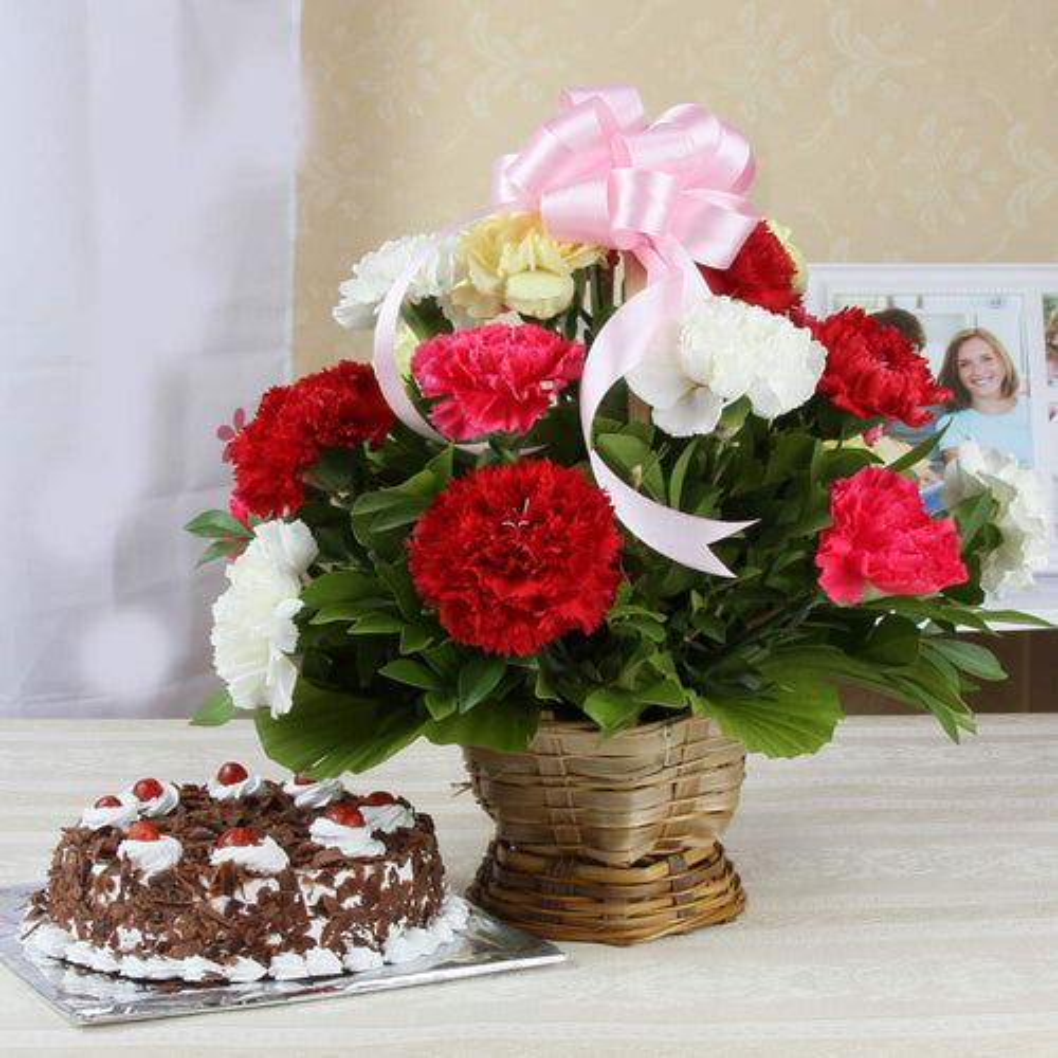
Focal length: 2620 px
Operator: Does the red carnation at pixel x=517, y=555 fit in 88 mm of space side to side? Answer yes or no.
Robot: Yes
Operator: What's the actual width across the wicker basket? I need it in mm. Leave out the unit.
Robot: 92
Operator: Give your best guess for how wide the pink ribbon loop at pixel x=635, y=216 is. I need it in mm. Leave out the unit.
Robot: 115
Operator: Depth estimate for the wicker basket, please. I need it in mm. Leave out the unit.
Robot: 981
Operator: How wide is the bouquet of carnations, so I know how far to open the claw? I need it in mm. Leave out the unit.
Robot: 297
